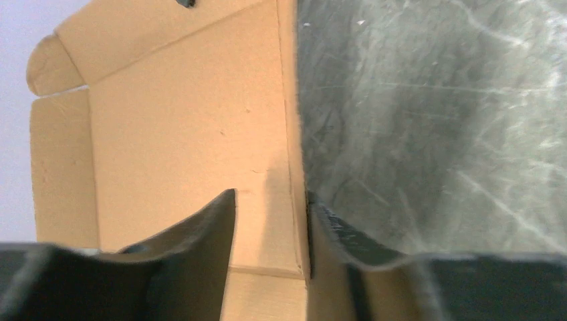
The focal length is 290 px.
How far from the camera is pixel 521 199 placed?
6.67 inches

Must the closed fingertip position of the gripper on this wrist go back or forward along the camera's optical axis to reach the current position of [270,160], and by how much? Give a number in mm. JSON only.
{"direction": "forward", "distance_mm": 40}

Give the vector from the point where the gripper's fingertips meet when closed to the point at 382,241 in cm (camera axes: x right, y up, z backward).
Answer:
(7.9, -4.0, -6.1)

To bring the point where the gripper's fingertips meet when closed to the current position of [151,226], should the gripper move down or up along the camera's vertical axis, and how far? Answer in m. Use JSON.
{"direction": "down", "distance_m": 0.040}

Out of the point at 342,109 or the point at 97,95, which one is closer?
the point at 342,109

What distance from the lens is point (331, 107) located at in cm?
26.8

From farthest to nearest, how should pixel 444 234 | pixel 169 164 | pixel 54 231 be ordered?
pixel 54 231 > pixel 169 164 > pixel 444 234

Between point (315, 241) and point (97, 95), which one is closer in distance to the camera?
point (315, 241)

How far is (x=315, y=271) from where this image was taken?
0.10 m

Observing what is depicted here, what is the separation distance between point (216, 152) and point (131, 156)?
109 millimetres

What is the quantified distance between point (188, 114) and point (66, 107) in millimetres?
165

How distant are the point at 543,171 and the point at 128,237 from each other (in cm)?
32.7

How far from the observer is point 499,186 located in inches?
6.97

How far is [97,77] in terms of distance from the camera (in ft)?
0.95

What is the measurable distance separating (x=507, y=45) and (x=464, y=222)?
12.5 centimetres

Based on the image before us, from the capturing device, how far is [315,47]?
29.9cm

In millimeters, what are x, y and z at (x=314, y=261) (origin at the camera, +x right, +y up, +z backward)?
(11, -35, -101)

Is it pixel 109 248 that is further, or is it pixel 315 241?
pixel 109 248

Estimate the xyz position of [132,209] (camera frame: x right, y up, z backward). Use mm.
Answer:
(-142, -44, -270)

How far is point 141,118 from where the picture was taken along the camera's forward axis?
10.11 inches

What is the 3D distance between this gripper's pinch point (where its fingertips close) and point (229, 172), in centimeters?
6.5

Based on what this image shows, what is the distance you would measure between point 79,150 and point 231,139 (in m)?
0.20

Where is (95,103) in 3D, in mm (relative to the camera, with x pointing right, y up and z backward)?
(-194, 61, -297)

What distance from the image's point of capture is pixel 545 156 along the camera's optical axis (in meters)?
0.17

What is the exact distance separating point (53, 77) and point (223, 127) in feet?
0.70

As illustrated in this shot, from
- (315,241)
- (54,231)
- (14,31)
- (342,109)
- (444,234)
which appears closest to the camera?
(315,241)

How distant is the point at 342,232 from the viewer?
0.09m
